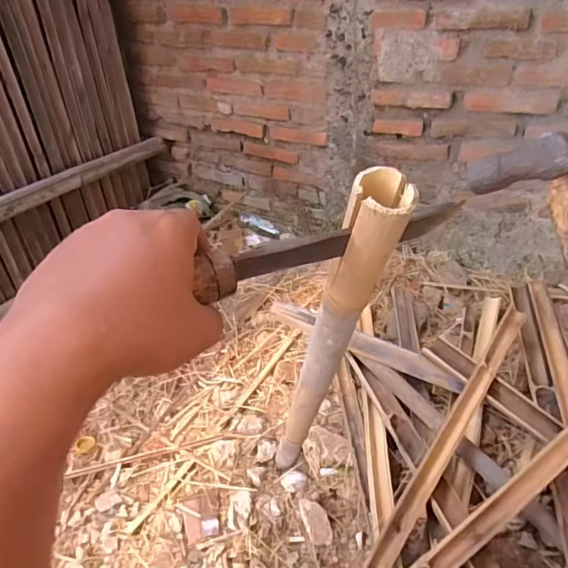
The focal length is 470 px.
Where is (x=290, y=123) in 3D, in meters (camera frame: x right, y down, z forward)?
(0.022, -0.534, 1.567)

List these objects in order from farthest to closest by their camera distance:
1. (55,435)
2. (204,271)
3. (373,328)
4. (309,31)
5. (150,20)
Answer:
(150,20) > (309,31) > (373,328) > (204,271) > (55,435)

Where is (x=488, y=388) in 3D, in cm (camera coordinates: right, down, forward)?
(40.7, 20.7, 94.1)

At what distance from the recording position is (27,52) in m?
1.414

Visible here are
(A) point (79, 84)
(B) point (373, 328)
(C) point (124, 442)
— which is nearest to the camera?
(C) point (124, 442)

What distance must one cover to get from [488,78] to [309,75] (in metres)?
0.514

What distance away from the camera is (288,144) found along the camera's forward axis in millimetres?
1608

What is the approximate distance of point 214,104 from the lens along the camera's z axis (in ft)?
5.640

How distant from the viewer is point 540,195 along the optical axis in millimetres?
1311

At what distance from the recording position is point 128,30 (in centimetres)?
182.7

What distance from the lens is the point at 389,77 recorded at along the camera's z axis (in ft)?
4.459

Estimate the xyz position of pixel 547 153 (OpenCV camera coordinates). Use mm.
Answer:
(149, -74, 267)

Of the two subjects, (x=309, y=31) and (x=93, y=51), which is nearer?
(x=309, y=31)

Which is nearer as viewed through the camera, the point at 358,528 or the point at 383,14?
the point at 358,528

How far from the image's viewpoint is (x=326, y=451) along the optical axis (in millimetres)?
971

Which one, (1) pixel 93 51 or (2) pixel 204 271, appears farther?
(1) pixel 93 51

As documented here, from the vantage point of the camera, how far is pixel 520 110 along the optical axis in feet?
4.181

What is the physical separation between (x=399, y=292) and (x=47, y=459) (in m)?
1.179

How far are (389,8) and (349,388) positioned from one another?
1.027 metres

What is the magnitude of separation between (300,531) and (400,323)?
1.800 ft

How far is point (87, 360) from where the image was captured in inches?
7.53

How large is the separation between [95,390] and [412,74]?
137.0cm

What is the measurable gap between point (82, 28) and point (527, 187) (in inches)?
58.61
